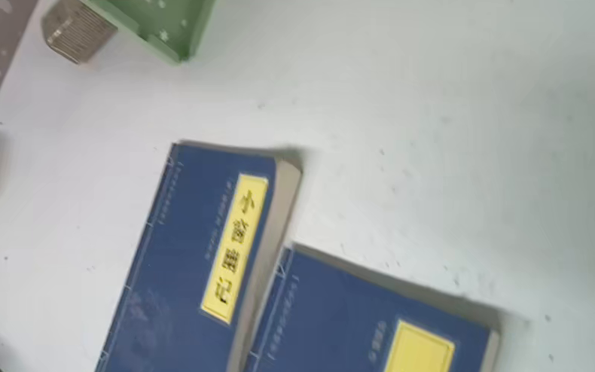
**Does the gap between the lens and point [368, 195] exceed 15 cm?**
yes

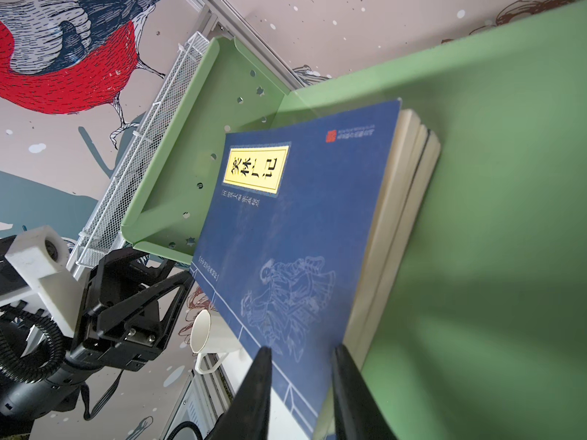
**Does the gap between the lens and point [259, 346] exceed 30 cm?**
no

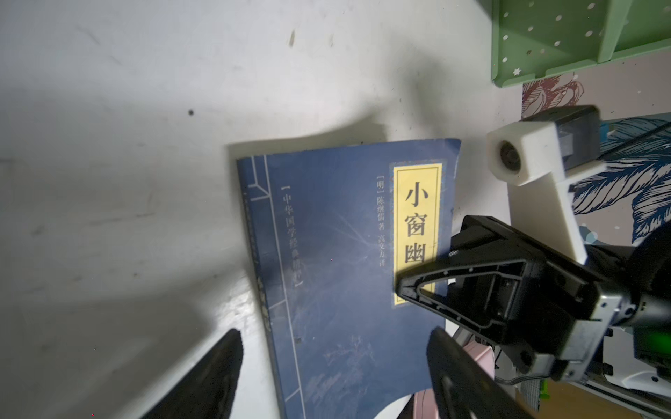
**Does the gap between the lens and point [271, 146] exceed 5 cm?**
yes

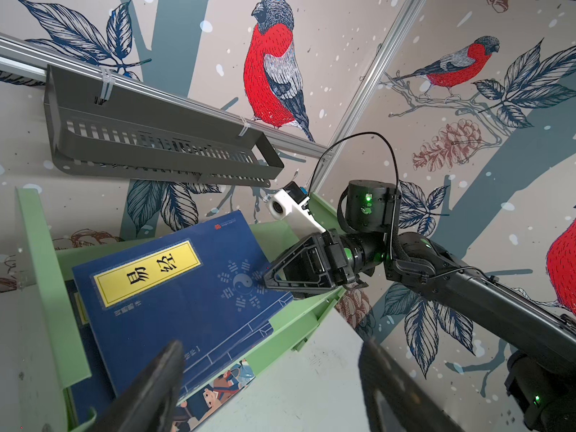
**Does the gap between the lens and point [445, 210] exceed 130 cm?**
no

